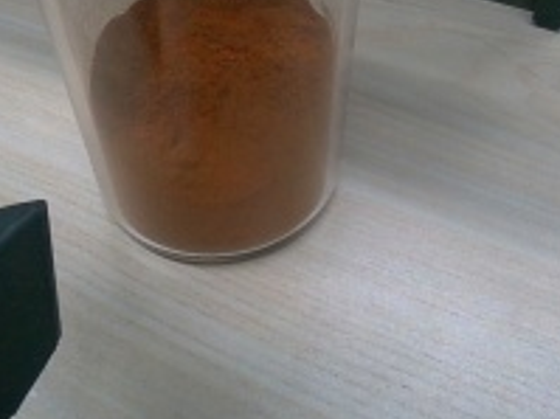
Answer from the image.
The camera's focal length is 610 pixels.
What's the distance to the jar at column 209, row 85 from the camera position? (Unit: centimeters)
Looks like 13 cm.
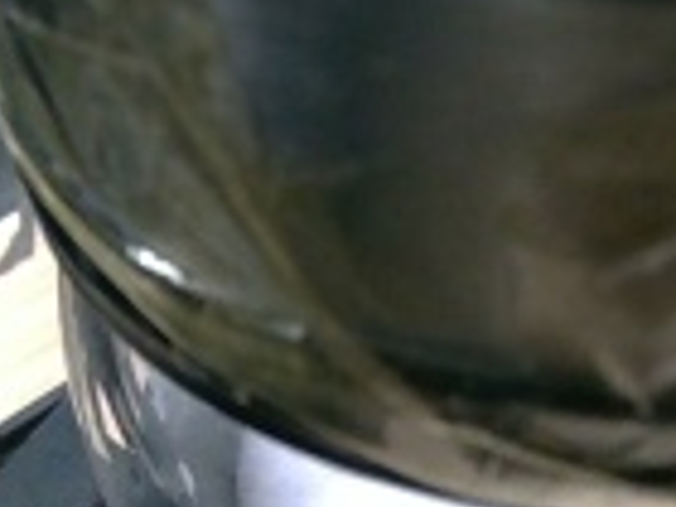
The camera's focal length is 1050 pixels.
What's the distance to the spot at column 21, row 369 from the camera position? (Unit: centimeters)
Looks like 43 cm.
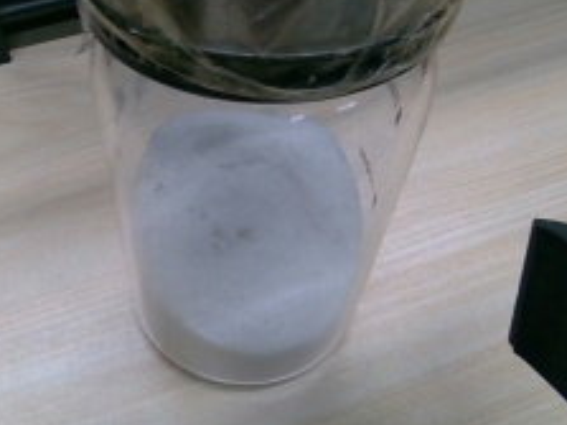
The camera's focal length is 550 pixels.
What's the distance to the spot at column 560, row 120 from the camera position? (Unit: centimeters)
Looks like 25 cm.
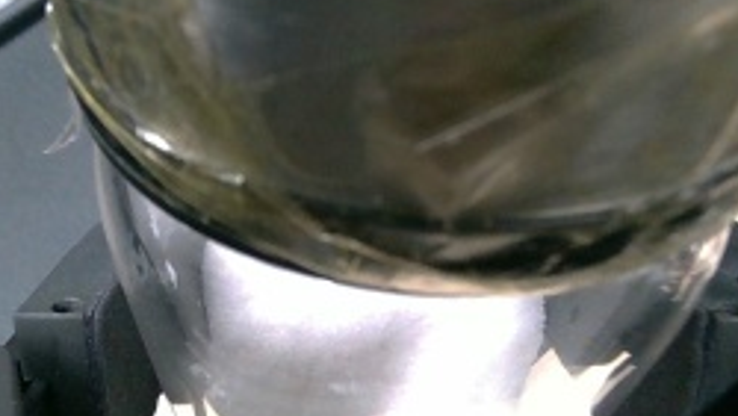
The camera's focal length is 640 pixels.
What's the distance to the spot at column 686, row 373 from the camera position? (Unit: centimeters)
Looks like 8 cm.
